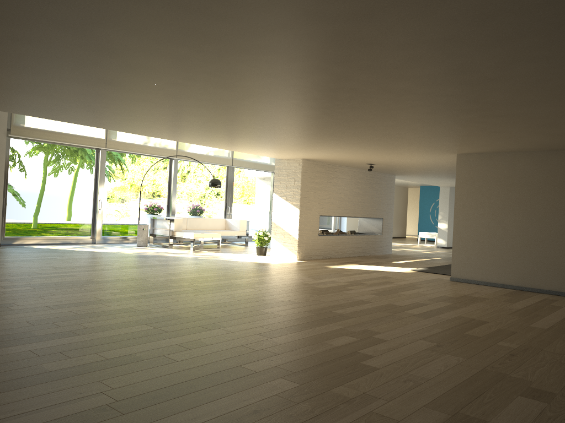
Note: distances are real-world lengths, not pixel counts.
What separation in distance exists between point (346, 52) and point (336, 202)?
7.30 meters

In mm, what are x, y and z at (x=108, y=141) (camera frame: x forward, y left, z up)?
(10641, 3774, 1381)

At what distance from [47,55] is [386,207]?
373 inches

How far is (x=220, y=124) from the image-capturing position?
19.4 ft

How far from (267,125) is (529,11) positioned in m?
3.76

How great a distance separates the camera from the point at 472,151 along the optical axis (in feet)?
23.4

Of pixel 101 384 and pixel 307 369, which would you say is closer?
pixel 101 384

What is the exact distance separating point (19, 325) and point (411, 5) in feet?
11.2

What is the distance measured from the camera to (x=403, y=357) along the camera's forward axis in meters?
3.30

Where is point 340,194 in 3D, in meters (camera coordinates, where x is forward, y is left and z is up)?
(10.32, -1.22, 0.22)

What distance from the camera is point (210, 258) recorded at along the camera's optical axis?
9.00m

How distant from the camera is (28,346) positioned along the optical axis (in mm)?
3125

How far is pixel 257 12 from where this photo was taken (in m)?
2.49

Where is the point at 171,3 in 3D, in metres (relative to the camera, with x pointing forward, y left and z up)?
(2.43, 0.55, 1.01)

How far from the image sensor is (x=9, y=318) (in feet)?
12.5

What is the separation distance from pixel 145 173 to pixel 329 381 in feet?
31.6

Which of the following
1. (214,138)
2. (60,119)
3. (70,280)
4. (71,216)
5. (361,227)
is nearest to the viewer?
(70,280)

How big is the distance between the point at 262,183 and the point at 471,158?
26.0 ft

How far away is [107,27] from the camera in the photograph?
2822 millimetres

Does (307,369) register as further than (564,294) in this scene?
No

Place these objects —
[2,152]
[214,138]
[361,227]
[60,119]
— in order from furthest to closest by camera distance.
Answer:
[361,227] → [2,152] → [214,138] → [60,119]

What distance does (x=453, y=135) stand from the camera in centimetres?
585

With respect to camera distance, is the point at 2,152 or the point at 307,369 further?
the point at 2,152
